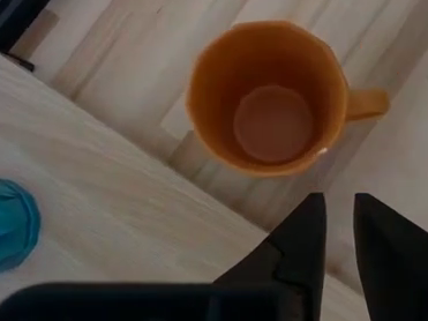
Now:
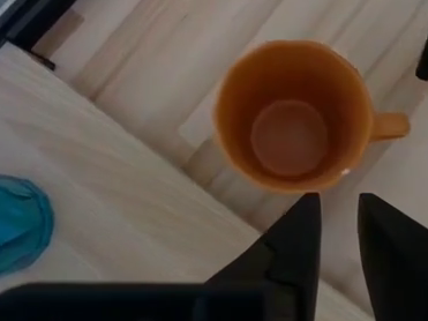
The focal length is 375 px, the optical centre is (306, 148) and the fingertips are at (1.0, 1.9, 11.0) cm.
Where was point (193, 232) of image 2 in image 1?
[179, 223]
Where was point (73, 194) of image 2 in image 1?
[56, 191]
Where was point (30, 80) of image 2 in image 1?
[6, 81]
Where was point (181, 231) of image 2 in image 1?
[167, 223]
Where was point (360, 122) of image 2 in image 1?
[337, 101]
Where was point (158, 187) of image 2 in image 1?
[141, 180]
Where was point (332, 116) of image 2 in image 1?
[315, 100]
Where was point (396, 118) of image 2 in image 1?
[373, 95]
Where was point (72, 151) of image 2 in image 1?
[53, 150]
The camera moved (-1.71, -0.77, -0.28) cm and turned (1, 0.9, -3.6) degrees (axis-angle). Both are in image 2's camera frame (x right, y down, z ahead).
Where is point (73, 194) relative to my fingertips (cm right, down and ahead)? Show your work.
Match in image 1: (56, 191)
Lens distortion: small
Without the rotation = (56, 191) rotated by (-1, -0.9, 3.6) degrees = (44, 182)
Disparity in x = 44 - 73 = -29 px
Pixels from centre = 44 - 306 = -262 px
Depth = (focal length · move right - pixels from centre · move ahead) / disparity = (375 · (-1.71) - (-262) · (-0.28)) / (-29) = (-641.25 - 73.36) / (-29) = -714.61 / (-29) = 24.6 cm
Right of the camera ≈ -15.5 cm
Down from the camera ≈ 3.0 cm
Offset = (right, down, depth) - fingertips = (-15.5, 3.0, 24.6) - (1.0, 1.9, 11.0) = (-16.5, 1.1, 13.6) cm
Would closing now pinch that exact spot? no
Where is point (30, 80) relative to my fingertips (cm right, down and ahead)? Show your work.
Match in image 1: (6, 81)
Lens distortion: small
Without the rotation = (6, 81) rotated by (-1, -0.9, 3.6) degrees = (2, 68)
Disparity in x = 2 - 30 = -28 px
Pixels from centre = 2 - 306 = -304 px
Depth = (focal length · move right - pixels from centre · move ahead) / disparity = (375 · (-1.71) - (-304) · (-0.28)) / (-28) = (-641.25 - 85.12) / (-28) = -726.37 / (-28) = 25.9 cm
Right of the camera ≈ -19.4 cm
Down from the camera ≈ -4.8 cm
Offset = (right, down, depth) - fingertips = (-19.4, -4.8, 25.9) - (1.0, 1.9, 11.0) = (-20.4, -6.7, 14.9) cm
Would closing now pinch that exact spot? no
